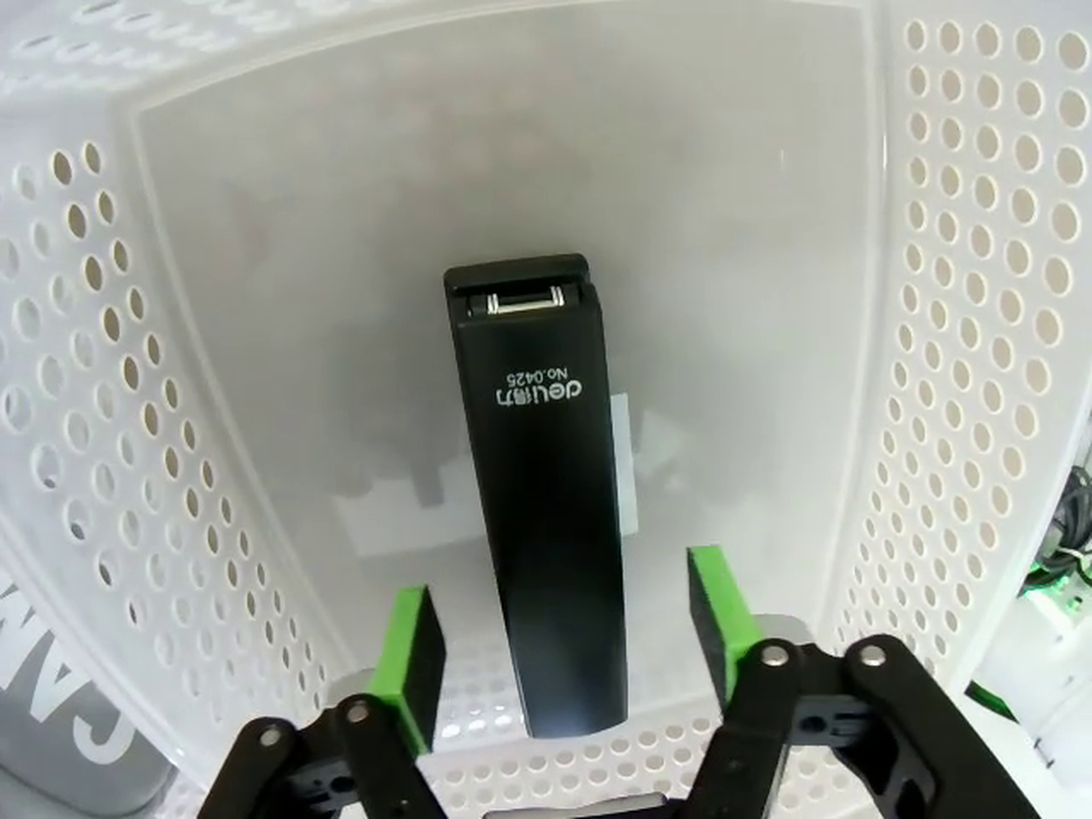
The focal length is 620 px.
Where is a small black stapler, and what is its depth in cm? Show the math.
Location: (545, 511)
Edges: (483, 507), (616, 486)
Apparent size = sqrt((616 - 483)^2 + (507 - 486)^2) = 135 px
True size ≈ 3.1 cm
Distance from the camera = focal length * true size / apparent size = 620 * 3.1 / 135 = 14.2 cm
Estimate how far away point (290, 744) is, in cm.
9.2
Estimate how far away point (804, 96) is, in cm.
13.6
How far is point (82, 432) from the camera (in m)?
0.106
